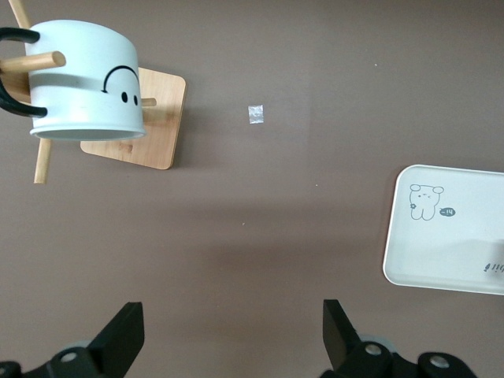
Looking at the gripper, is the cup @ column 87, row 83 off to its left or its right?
left
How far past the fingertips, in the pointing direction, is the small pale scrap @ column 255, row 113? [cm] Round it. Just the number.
38
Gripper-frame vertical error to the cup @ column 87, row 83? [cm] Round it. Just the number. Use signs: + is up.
14
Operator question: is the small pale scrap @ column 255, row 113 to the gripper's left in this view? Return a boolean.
False
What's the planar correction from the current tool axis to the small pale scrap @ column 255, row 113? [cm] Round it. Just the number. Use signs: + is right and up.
(1, 17)
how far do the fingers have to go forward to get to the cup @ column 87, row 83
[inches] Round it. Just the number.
4
